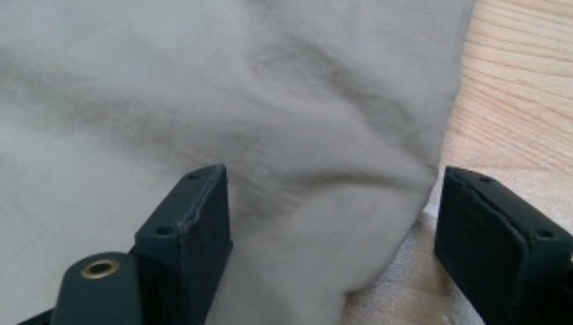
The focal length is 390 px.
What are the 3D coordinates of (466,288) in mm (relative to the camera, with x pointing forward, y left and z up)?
(78, -37, -26)

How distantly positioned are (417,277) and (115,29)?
4.92 inches

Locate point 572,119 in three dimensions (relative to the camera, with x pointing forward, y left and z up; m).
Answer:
(0.122, -0.092, 0.014)

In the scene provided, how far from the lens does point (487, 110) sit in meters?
0.125

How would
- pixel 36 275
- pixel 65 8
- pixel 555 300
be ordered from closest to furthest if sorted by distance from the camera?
pixel 555 300 < pixel 36 275 < pixel 65 8

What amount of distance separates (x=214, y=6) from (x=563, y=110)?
0.121 meters

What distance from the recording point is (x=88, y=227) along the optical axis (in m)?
0.099

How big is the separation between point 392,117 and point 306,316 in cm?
5.6

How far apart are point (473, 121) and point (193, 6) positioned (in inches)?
4.03

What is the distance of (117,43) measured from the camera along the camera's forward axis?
13.2 centimetres

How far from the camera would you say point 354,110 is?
107 mm

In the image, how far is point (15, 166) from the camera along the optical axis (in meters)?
0.109

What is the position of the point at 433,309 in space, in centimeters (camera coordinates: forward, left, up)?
(9.8, -3.8, -3.8)

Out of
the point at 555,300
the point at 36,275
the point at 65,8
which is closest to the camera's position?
the point at 555,300

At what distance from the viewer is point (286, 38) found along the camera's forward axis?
4.86 inches

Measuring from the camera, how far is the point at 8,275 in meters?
0.095

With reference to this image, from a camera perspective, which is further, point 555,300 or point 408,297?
point 408,297

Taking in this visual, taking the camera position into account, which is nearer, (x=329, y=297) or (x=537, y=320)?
(x=537, y=320)

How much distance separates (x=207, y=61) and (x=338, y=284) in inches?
3.02

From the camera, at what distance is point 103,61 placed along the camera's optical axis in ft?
0.415

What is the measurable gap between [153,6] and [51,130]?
0.189ft

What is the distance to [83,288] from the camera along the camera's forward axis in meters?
0.060
